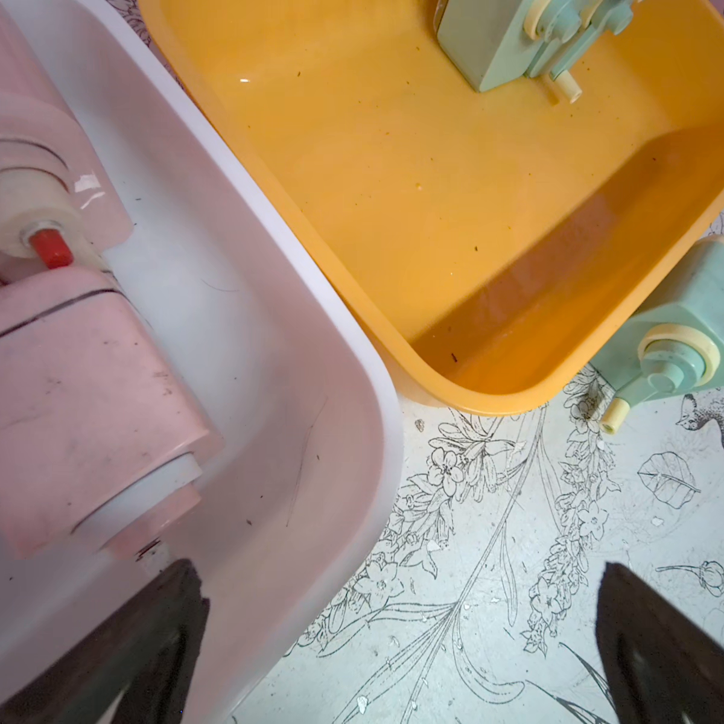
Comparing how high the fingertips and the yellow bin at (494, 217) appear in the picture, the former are lower.
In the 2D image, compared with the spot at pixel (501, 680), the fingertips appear higher.
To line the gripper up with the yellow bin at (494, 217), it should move 62 mm right and 43 mm up.
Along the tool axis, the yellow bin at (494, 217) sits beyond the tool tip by 214 mm.
